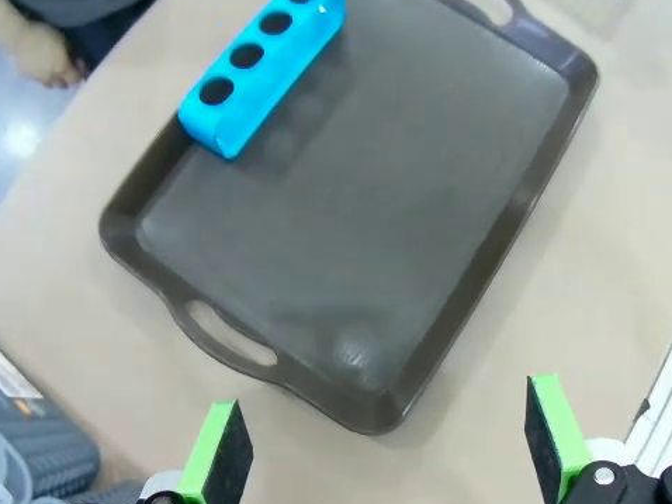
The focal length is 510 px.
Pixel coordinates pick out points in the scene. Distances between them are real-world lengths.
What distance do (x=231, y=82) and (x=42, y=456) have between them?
308 mm

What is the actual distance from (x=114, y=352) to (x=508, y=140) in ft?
1.25

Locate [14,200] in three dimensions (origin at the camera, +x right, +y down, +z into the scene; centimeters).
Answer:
(-31.0, -5.1, 42.5)

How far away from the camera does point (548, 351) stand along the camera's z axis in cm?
39.1

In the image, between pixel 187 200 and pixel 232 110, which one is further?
pixel 187 200

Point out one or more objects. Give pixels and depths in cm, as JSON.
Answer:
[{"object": "rack", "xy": [260, 62], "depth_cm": 37.5}]

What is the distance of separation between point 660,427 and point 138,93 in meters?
0.68

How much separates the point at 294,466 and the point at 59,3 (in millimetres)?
593

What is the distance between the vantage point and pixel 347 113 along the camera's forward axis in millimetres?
428

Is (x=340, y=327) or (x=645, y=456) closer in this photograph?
(x=340, y=327)

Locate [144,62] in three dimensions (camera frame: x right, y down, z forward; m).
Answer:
(-0.186, -0.184, 0.449)

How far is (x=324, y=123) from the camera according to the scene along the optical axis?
1.398ft

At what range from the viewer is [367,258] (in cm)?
40.3

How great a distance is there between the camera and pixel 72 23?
55.5 centimetres

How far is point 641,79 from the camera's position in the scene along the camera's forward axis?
442 millimetres

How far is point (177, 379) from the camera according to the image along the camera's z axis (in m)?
0.39

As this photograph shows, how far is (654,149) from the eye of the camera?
0.43 meters
